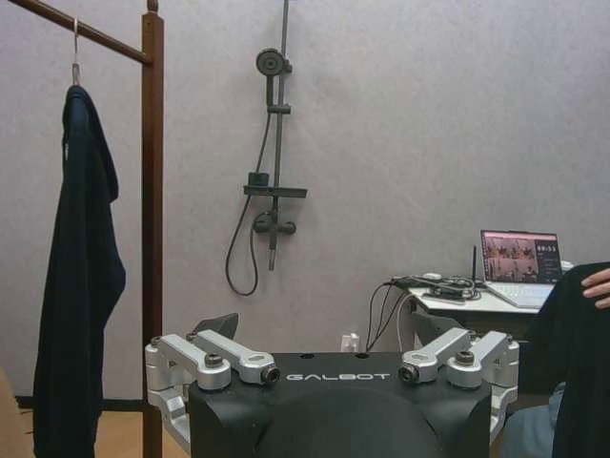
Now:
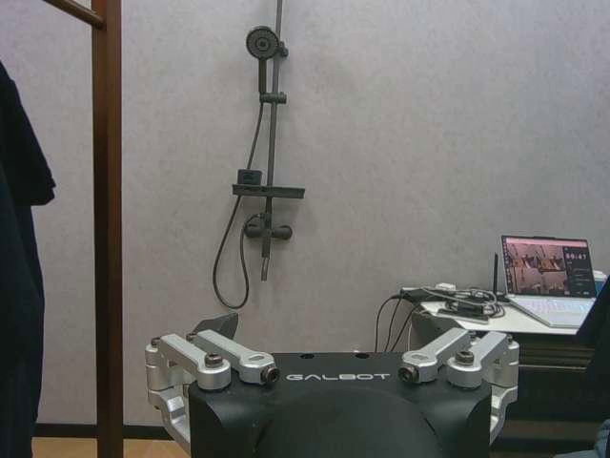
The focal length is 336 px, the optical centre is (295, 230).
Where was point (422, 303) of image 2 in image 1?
[410, 289]
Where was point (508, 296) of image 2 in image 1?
[486, 283]
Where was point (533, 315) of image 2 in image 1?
[505, 298]
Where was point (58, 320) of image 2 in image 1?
hidden
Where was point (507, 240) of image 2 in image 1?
[486, 234]
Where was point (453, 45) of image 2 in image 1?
[438, 61]
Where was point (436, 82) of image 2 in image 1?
[423, 94]
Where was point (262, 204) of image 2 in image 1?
[269, 203]
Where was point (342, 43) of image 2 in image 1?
[340, 60]
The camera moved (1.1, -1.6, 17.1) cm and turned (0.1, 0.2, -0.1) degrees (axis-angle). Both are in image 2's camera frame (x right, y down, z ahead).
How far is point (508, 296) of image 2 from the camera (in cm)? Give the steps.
Same point in image 1: (486, 283)
Lens distortion: small
Without the rotation = (486, 283) rotated by (-0.1, -0.2, 0.1) degrees = (484, 284)
Disparity in x = 484 − 508 = -24 px
Pixels from centre = 484 − 295 = 189 px
Depth = (focal length × move right − pixels from centre × move ahead) / disparity = (336 × 1.1 − 189 × 17.1) / (-24) = (369.6 − 3231.9) / (-24) = -2862.3 / (-24) = 119.3 cm
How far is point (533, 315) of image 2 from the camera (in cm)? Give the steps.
Same point in image 1: (505, 298)
Lens distortion: small
Without the rotation = (505, 298) rotated by (-0.1, -0.2, 0.1) degrees = (503, 299)
Disparity in x = 503 − 533 = -30 px
Pixels from centre = 503 − 295 = 208 px
Depth = (focal length × move right − pixels from centre × move ahead) / disparity = (336 × 1.1 − 208 × 17.1) / (-30) = (369.6 − 3556.8) / (-30) = -3187.2 / (-30) = 106.2 cm
